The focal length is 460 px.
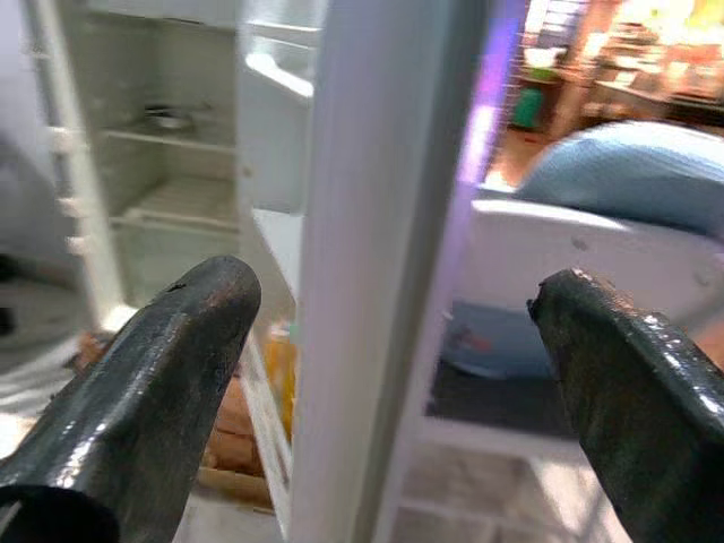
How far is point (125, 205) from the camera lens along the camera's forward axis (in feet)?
3.149

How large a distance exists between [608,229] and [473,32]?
28.1 centimetres

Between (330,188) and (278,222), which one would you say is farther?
(278,222)

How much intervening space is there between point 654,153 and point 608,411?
0.464m

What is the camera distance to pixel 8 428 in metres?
1.012

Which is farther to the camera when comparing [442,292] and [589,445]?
[442,292]

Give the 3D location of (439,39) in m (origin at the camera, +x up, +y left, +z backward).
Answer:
(0.143, -0.048, -0.282)

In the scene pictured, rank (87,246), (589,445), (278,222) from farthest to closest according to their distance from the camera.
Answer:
(87,246) > (278,222) > (589,445)

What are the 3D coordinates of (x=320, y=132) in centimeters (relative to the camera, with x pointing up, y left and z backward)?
(9.3, 2.9, -31.3)

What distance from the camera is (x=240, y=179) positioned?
655mm

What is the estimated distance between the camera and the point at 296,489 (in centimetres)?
49.4

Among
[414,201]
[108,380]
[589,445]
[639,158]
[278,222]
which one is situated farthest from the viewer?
[278,222]

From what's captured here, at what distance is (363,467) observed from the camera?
0.482 metres

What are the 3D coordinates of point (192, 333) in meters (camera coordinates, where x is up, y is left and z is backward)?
(-0.010, 0.027, -0.072)

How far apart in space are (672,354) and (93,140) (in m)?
1.004

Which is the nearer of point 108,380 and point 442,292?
point 108,380

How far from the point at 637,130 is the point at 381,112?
30.2cm

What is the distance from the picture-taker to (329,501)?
51.3cm

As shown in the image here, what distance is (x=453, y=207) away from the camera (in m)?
0.324

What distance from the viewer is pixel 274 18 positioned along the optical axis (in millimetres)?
555

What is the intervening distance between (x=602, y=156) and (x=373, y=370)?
31.5 centimetres

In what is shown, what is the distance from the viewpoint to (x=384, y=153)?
12.68 inches

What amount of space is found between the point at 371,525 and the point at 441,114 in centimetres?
44.1
